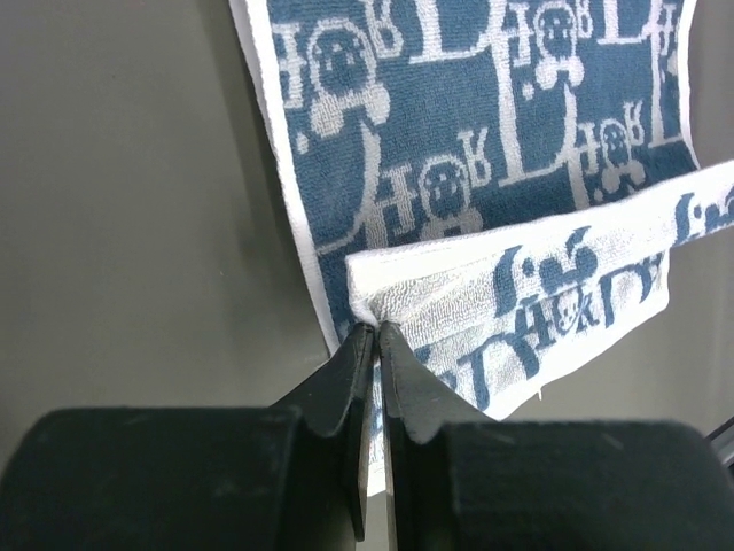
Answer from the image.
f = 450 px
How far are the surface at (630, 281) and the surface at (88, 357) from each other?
Looks like 26.7 cm.

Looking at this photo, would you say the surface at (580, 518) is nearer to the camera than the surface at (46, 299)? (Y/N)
Y

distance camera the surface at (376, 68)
Roughly 16.3 cm.

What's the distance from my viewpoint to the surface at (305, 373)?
The camera is 17.6 cm from the surface at (305, 373).

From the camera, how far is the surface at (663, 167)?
The camera is 25.5 cm from the surface at (663, 167).

